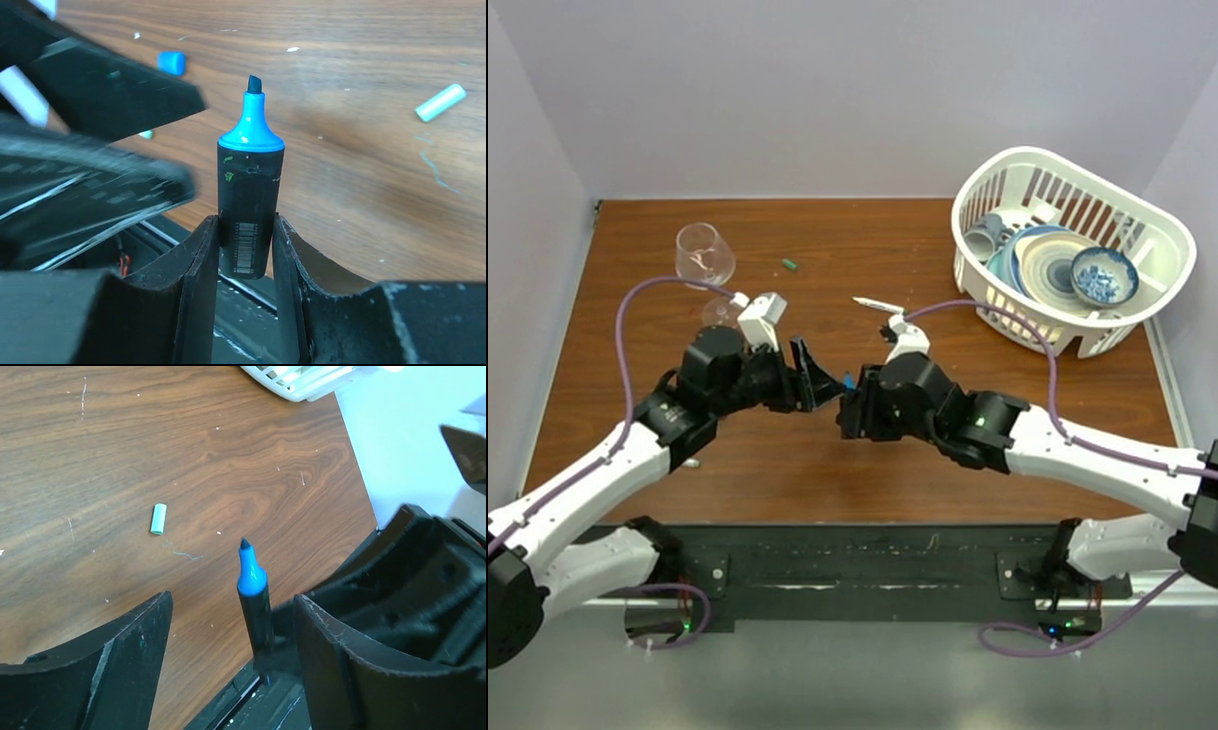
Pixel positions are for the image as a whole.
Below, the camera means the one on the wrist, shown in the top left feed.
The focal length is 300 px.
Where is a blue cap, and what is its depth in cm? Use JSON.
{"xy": [171, 61], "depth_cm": 34.4}
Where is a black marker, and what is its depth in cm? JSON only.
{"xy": [251, 189], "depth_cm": 12.4}
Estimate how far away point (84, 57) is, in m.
0.13
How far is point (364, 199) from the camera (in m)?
0.26
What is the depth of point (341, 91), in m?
0.26
